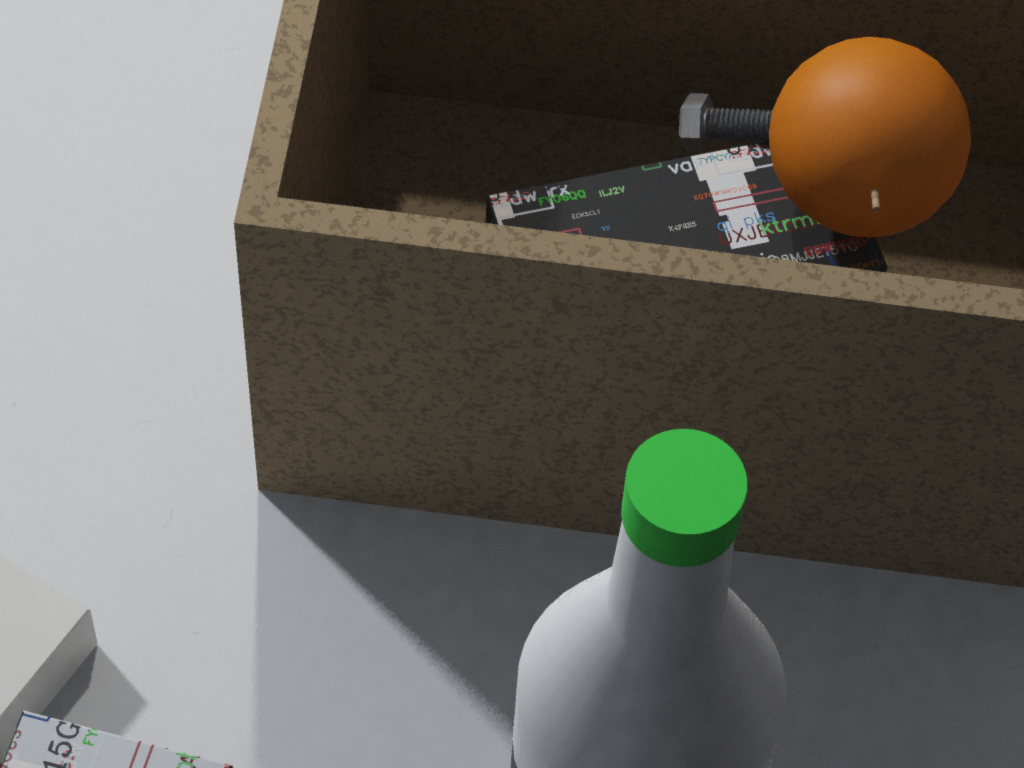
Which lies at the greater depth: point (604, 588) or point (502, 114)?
point (502, 114)
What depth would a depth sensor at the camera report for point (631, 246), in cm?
88.2
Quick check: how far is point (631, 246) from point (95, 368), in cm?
26.2
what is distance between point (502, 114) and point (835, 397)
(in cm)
25.2
